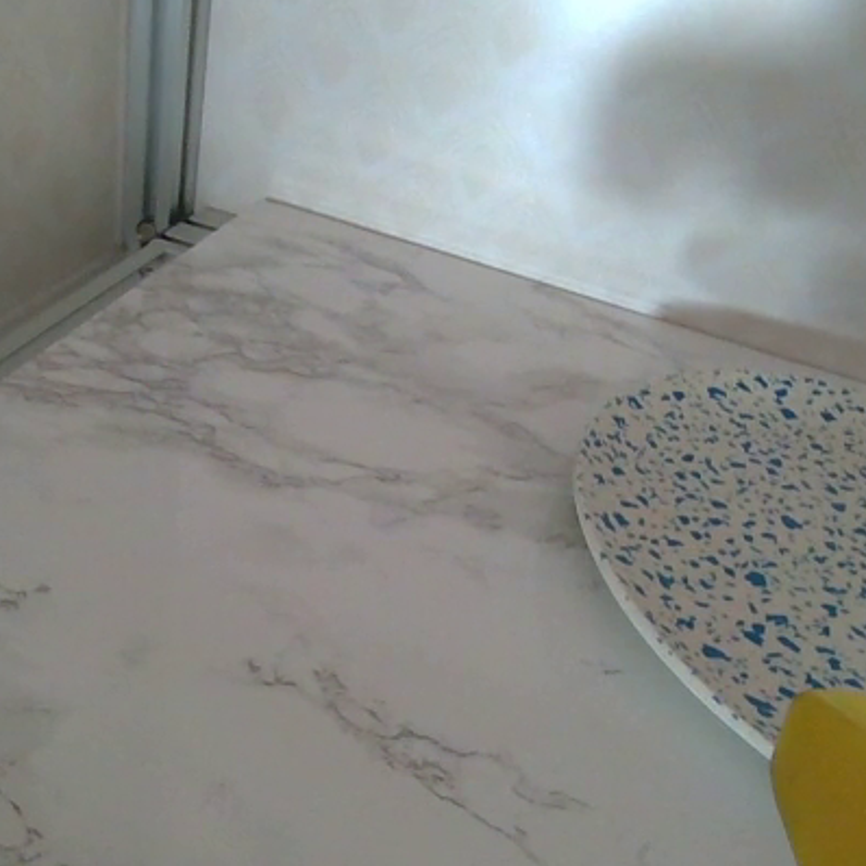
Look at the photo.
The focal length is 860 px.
Lateral shift needed to align the end effector with the crosshatched plate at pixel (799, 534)? Round it.
right by 16 cm
Tell me the distance from the viewpoint to the crosshatched plate. Round it.
roughly 30 cm
